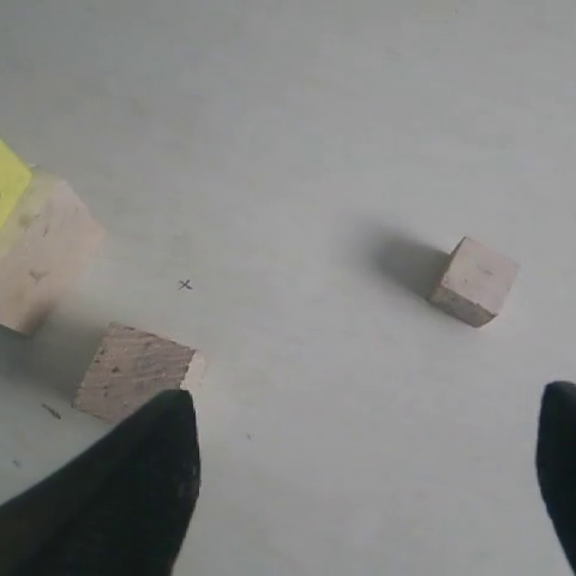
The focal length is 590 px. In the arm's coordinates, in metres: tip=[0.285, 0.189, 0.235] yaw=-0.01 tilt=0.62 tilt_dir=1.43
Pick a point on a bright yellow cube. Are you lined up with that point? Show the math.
Bright yellow cube: at (4, 174)
Spot straight below the gripper: (313, 422)
Error right in the picture ≈ -0.157 m
Error up in the picture ≈ 0.113 m
Picture right, in the arm's axes = (cos(yaw), sin(yaw)) = (cos(-0.01), sin(-0.01)) = (1.000, -0.010)
Picture up, in the arm's axes = (-sin(yaw), cos(yaw)) = (0.010, 1.000)
Move = error right × picture right + error up × picture up = -0.157 × (1.000, -0.010) + 0.113 × (0.010, 1.000) = (-0.156, 0.115) m
Goal = tip + move = (0.285, 0.189) + (-0.156, 0.115) = (0.129, 0.304) m
Distance to move = √((-0.156)² + 0.115²) = 0.194 m
Lined up (within 0.02 m)? 0.194 ≥ 0.02, so no
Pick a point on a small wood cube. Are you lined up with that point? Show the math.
Small wood cube: at (473, 288)
Spot straight below the gripper: (313, 422)
Error right in the picture ≈ 0.094 m
Error up in the picture ≈ 0.082 m
Picture right, in the arm's axes = (cos(yaw), sin(yaw)) = (cos(-0.01), sin(-0.01)) = (1.000, -0.010)
Picture up, in the arm's axes = (-sin(yaw), cos(yaw)) = (0.010, 1.000)
Move = error right × picture right + error up × picture up = 0.094 × (1.000, -0.010) + 0.082 × (0.010, 1.000) = (0.095, 0.081) m
Goal = tip + move = (0.285, 0.189) + (0.095, 0.081) = (0.380, 0.270) m
Distance to move = √(0.095² + 0.081²) = 0.125 m
Lined up (within 0.02 m)? 0.125 ≥ 0.02, so no
